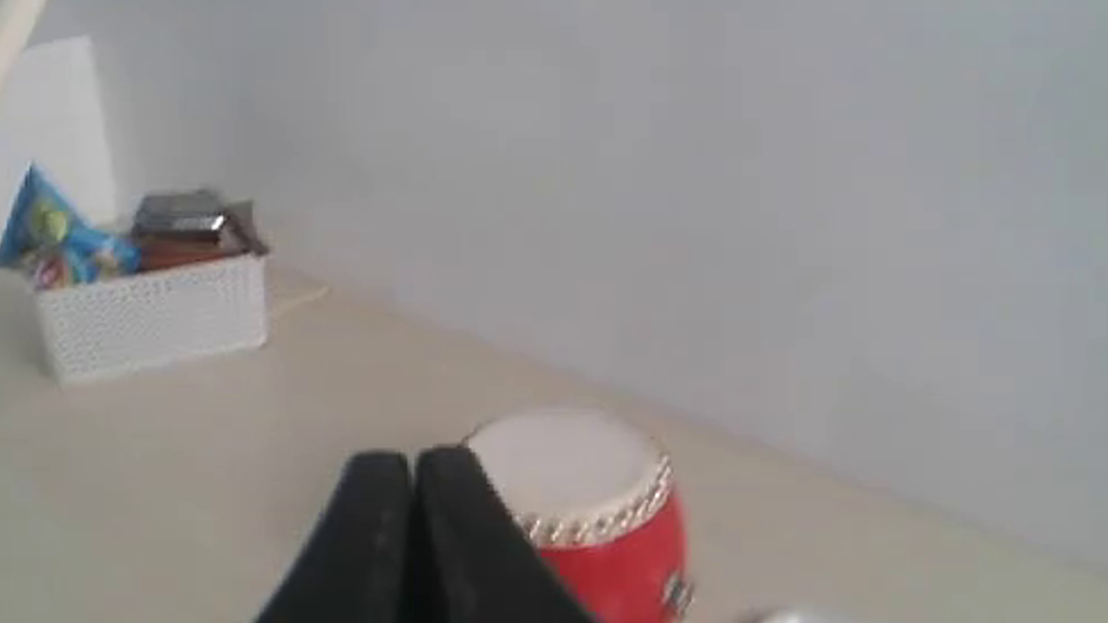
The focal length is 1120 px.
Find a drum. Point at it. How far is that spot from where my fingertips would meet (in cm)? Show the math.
Where the fingertips would meet: at (405, 536), depth ≈ 12.0 cm
Drum: at (585, 483), depth ≈ 60.9 cm
Ahead = object depth - fingertip depth = 60.9 - 12.0 = 48.9 cm
Right of the fingertips ≈ 10.4 cm
Down from the fingertips ≈ 10.8 cm
Total distance = √(ahead² + right² + down²) = √(48.9² + 10.4² + 10.8²) = 51.1 cm
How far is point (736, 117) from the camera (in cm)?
76.4
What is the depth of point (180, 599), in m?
0.738
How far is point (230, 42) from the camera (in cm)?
124.0
